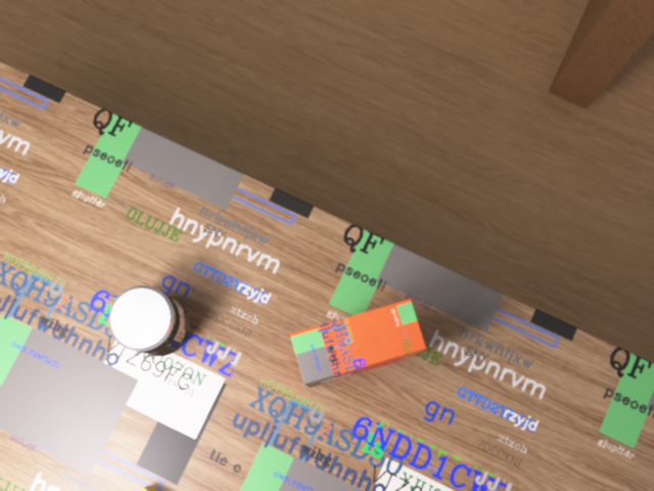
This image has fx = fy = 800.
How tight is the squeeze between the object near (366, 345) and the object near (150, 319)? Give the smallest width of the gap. 13.6 cm.
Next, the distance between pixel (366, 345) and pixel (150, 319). 25.6 cm.
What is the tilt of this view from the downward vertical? 11 degrees.
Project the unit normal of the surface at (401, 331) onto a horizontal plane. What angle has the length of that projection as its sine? 0 degrees.
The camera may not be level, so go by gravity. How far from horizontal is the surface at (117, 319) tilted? 1 degree.
